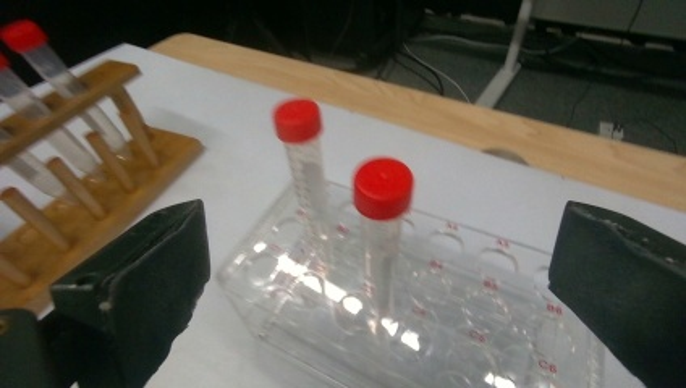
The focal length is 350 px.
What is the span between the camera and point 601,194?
269 millimetres

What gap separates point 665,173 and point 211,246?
0.385 m

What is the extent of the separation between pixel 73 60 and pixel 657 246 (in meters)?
1.210

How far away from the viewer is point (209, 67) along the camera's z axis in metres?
0.499

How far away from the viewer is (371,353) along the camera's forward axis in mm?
137

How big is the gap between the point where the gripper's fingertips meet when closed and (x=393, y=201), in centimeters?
0.9

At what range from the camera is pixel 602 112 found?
51.70 inches

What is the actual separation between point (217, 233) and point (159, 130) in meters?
0.141

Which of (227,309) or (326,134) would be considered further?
(326,134)

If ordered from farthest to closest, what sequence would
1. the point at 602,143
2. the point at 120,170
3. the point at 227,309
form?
the point at 602,143
the point at 120,170
the point at 227,309

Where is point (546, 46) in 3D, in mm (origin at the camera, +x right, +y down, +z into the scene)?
(951, -690, 1631)

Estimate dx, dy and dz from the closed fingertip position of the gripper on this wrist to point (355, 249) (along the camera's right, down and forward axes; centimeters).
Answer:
(-0.3, 2.0, 5.7)

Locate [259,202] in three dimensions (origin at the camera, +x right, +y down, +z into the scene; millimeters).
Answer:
(-68, 8, 288)

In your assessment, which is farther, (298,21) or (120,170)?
(298,21)

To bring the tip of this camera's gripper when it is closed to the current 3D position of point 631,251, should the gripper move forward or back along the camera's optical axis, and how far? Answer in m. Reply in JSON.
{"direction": "back", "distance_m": 0.047}

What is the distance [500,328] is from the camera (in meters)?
0.139

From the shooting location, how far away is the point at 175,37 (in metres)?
0.578

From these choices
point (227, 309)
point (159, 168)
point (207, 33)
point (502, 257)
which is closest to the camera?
point (502, 257)

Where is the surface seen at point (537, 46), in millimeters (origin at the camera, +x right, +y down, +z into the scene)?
(915, -692, 1635)

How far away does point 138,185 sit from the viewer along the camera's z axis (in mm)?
289

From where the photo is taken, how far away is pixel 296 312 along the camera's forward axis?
0.494 feet

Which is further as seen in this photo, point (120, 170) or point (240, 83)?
point (240, 83)

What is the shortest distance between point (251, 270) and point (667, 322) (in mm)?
143

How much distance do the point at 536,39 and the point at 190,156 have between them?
1877 mm

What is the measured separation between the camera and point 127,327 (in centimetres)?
5.8

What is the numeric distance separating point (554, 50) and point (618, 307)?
1.921m

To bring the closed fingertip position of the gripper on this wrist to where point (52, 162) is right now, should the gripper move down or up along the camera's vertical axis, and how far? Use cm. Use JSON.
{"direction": "up", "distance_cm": 2.7}
